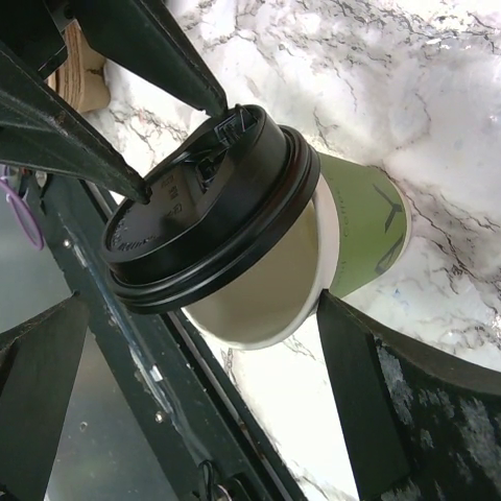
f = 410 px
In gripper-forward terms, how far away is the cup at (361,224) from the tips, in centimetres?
3.6
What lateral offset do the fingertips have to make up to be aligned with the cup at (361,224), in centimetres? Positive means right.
+6.6
